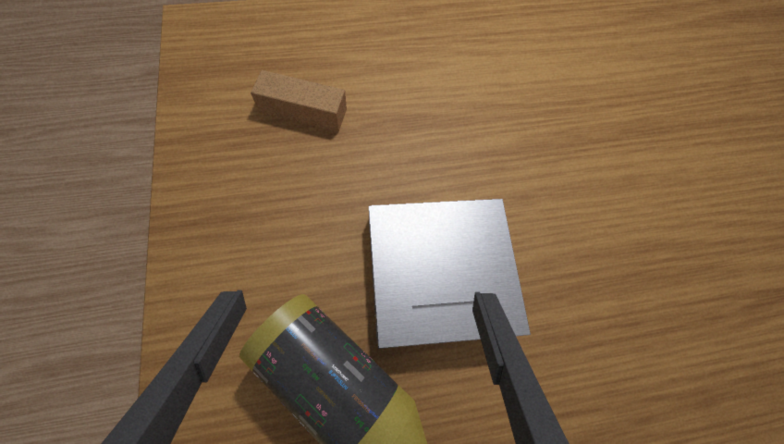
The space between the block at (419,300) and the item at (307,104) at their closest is 4.3 inches.
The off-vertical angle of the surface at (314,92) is 90 deg.
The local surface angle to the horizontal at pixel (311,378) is 6 deg.
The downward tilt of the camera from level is 70 deg.
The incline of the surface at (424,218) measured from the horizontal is 0 deg.
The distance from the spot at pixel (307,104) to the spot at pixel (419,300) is 9.0 inches.
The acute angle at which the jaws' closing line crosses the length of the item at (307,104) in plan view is 13 deg.
